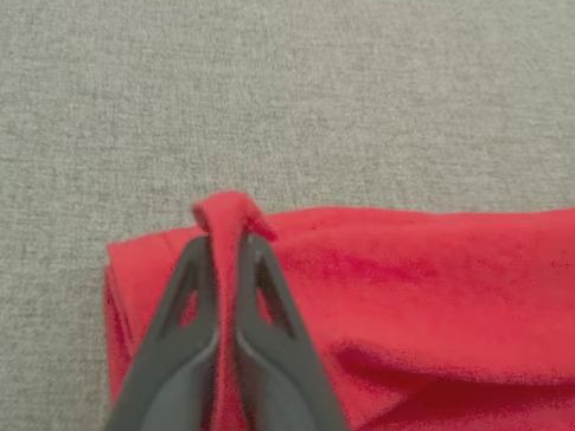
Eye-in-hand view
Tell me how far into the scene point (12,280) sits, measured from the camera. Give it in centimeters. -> About 13.3 centimeters from the camera.
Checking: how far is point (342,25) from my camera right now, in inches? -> Close to 9.0 inches.
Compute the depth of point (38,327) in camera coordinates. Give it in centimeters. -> Roughly 12.8 centimeters.
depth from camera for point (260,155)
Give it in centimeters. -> Estimated at 17.5 centimeters.
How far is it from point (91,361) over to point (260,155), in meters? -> approx 0.080 meters
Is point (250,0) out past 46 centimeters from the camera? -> No.
